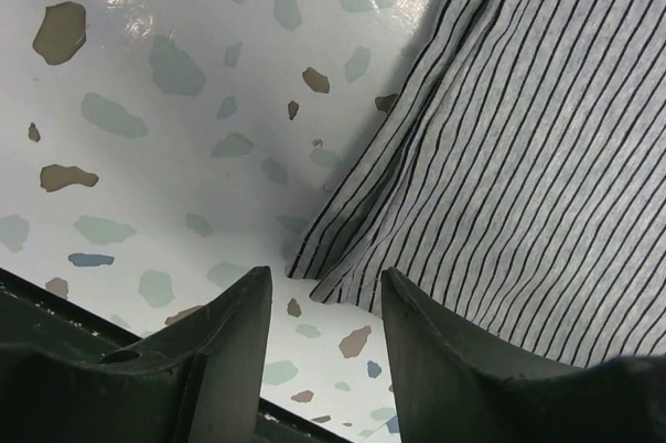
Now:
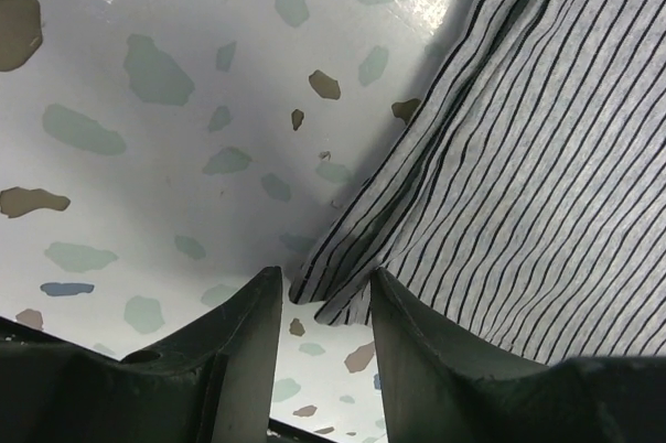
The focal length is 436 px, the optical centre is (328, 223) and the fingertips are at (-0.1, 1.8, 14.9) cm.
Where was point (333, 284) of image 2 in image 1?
[325, 263]
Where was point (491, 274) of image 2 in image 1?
[473, 260]
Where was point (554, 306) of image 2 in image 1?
[536, 295]
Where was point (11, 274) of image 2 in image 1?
[45, 244]
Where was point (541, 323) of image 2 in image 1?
[526, 312]
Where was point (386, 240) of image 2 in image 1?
[373, 222]
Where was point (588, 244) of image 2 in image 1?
[564, 233]
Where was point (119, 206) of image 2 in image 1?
[139, 184]
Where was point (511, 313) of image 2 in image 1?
[495, 300]
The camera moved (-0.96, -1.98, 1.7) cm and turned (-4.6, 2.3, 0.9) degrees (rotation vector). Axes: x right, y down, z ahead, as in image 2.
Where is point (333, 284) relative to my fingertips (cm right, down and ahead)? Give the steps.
Same point in image 1: (325, 263)
Lens distortion: small
With the camera's turn undone = (325, 263) rotated by (4.6, -2.3, -0.9) degrees = (308, 228)
Disparity in y = 228 - 284 = -56 px
Pixels from centre = 228 - 223 = 5 px
Depth = (focal length · move down - pixels from centre · move ahead) / disparity = (436 · (-1.98) - 5 · 1.7) / (-56) = (-863.28 - 8.5) / (-56) = -871.78 / (-56) = 15.6 cm
Right of the camera = (x - centre x) · depth / focal length = (333 - 328) · 15.6 / 436 = 0.2 cm
Down from the camera = (y - centre y) · depth / focal length = (284 - 223) · 15.6 / 436 = 2.2 cm
From the fingertips = (right, down, depth) - fingertips = (0.2, 2.2, 15.6) - (-0.1, 1.8, 14.9) = (0.3, 0.4, 0.7) cm
Between the fingers? yes
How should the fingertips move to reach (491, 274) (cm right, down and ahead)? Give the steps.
Same point in image 1: (473, 260)
Lens distortion: small
With the camera's turn undone = (473, 260) rotated by (4.6, -2.3, -0.9) degrees = (454, 223)
Disparity in y = 223 - 274 = -51 px
Pixels from centre = 223 - 223 = 0 px
Depth = (focal length · move down - pixels from centre · move ahead) / disparity = (436 · (-1.98) - 0 · 1.7) / (-51) = (-863.28 - 0) / (-51) = -863.28 / (-51) = 16.9 cm
Right of the camera = (x - centre x) · depth / focal length = (491 - 328) · 16.9 / 436 = 6.3 cm
Down from the camera = (y - centre y) · depth / focal length = (274 - 223) · 16.9 / 436 = 2.0 cm
From the fingertips = (right, down, depth) - fingertips = (6.3, 2.0, 16.9) - (-0.1, 1.8, 14.9) = (6.4, 0.2, 2.0) cm
Between the fingers? no
